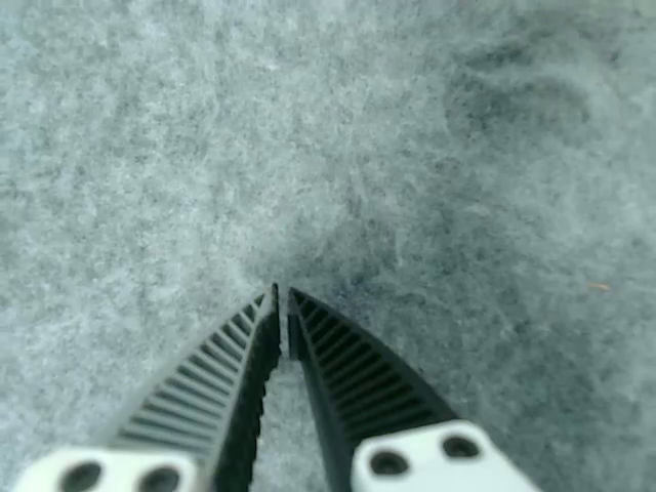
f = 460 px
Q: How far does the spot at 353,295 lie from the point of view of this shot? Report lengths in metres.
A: 0.145
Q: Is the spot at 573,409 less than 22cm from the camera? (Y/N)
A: Y
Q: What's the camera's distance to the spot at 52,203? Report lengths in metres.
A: 0.146
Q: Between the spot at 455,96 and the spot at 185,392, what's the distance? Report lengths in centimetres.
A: 12.0
